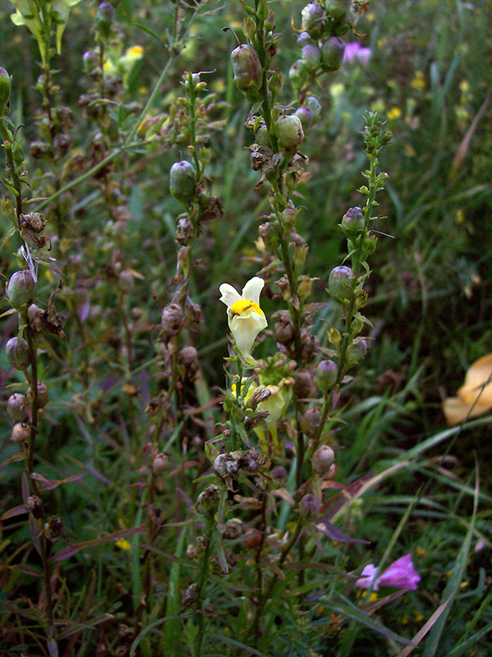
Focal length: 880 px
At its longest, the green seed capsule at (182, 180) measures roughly 0.011 m.
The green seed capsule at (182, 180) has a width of 0.007 m.
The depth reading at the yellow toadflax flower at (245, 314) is 0.207 m.
